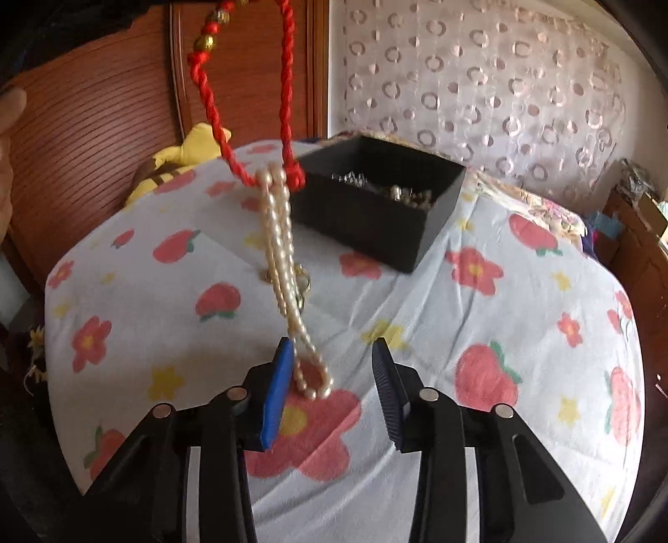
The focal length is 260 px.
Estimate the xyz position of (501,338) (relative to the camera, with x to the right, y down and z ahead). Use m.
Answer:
(0.115, 0.039, 0.146)

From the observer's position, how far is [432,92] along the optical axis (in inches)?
55.70

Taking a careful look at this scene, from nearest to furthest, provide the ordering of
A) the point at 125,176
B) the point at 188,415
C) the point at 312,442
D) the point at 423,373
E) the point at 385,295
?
the point at 188,415 → the point at 312,442 → the point at 423,373 → the point at 385,295 → the point at 125,176

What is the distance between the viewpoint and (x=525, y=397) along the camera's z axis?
115 mm

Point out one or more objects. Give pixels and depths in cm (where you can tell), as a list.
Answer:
- looped pearl strand [280, 242]
- sheet [480, 301]: 16.9 cm

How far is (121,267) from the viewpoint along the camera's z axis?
0.194 meters

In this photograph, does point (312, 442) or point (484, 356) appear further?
point (484, 356)

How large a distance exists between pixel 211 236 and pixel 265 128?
38.72 inches

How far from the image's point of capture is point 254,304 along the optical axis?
0.168m

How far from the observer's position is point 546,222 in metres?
0.783

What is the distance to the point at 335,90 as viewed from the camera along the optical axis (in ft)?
5.883

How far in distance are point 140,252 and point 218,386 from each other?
18.0 centimetres

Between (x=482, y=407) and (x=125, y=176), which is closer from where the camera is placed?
(x=482, y=407)

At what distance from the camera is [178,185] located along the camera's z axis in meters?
0.315

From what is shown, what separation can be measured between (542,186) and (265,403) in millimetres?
2180

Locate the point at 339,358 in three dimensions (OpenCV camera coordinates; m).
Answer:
(0.004, 0.043, 0.141)

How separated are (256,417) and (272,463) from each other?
6.2 cm

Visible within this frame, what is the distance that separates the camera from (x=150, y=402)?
114 millimetres
